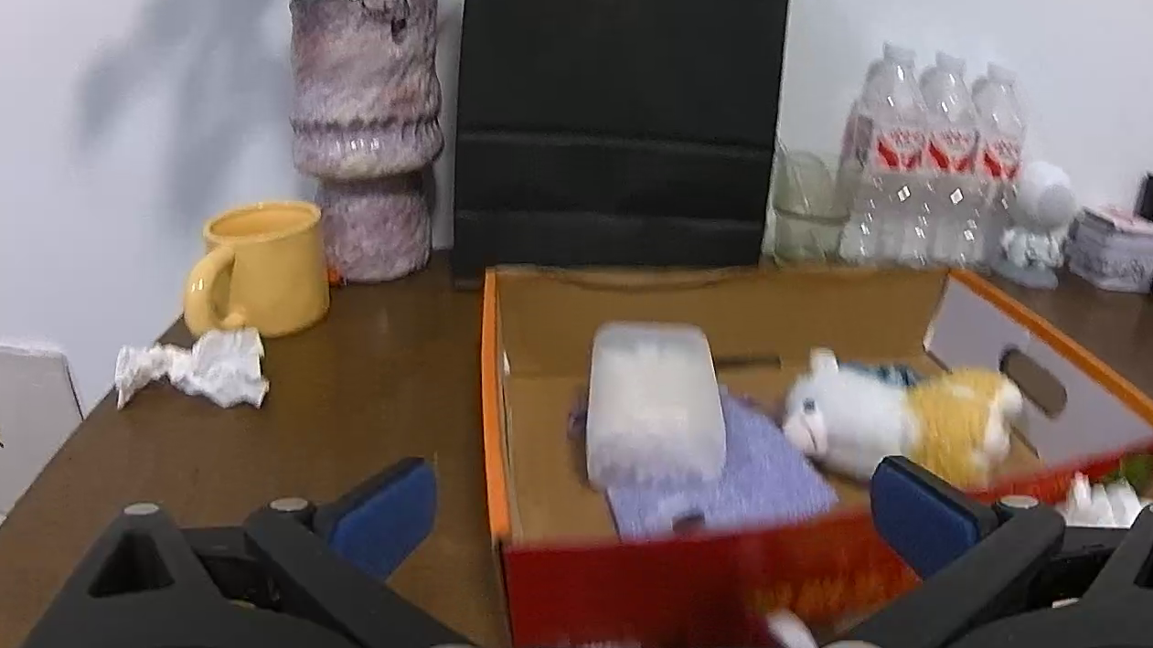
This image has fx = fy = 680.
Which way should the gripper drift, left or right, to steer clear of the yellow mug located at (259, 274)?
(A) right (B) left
A
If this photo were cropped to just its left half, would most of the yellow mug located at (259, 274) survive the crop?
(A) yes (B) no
A
